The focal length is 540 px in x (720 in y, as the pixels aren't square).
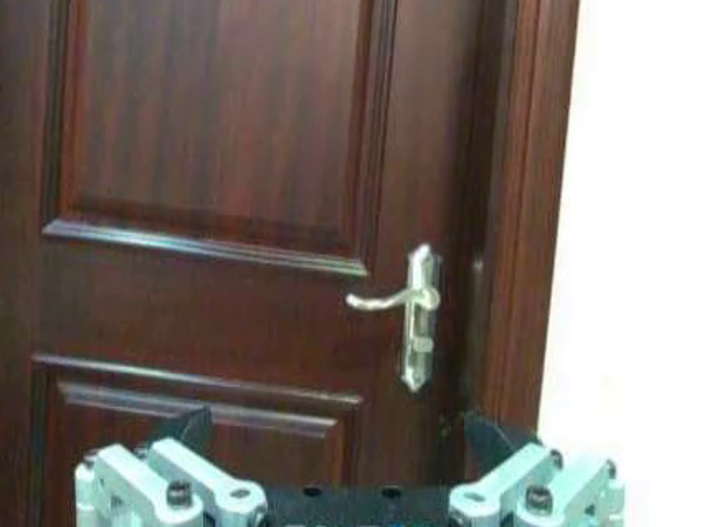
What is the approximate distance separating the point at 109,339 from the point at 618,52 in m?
0.666

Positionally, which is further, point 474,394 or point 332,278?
point 332,278

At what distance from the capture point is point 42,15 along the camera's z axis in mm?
652

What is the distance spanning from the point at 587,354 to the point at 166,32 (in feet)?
1.934

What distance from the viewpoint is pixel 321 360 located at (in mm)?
707

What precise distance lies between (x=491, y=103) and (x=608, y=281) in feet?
0.666

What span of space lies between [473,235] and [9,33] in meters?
0.613

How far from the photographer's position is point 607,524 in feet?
0.517

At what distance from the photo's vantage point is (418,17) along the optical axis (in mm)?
697

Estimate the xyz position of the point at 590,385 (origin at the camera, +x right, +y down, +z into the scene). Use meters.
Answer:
(0.274, 0.105, 0.642)

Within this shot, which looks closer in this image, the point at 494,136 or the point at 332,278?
the point at 494,136

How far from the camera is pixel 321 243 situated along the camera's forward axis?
0.700 meters

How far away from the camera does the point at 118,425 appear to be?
68.8cm

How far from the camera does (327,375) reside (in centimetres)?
70.8

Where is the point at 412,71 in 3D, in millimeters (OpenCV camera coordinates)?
(78, -186, 700)

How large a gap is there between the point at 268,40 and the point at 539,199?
359 mm

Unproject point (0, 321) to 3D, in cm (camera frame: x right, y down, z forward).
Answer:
(-45.4, 5.6, 66.7)

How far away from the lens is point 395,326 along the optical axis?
0.711 m

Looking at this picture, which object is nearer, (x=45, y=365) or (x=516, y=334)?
(x=516, y=334)

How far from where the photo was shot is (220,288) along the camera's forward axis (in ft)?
2.264

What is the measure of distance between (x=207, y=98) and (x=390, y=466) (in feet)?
1.422
